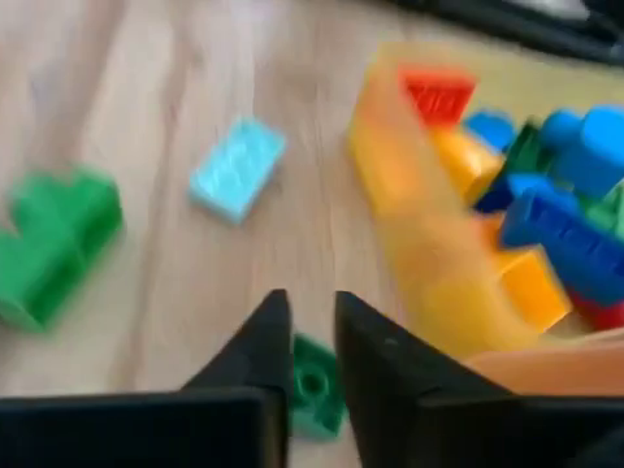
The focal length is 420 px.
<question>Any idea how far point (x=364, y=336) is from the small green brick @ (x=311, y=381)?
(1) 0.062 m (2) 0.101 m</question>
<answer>2</answer>
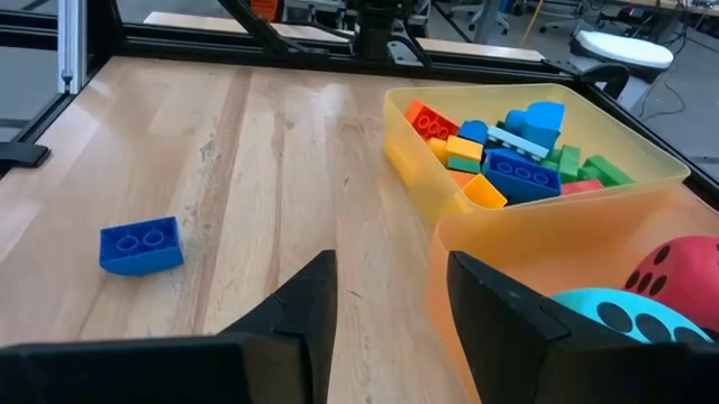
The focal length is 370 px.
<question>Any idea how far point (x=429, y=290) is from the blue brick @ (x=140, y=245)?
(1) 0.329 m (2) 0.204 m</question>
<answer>2</answer>
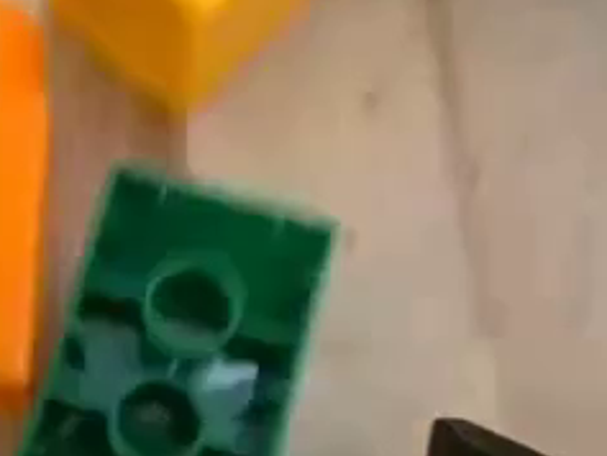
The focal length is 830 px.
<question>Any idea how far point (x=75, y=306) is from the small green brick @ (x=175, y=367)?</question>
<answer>0.015 m</answer>
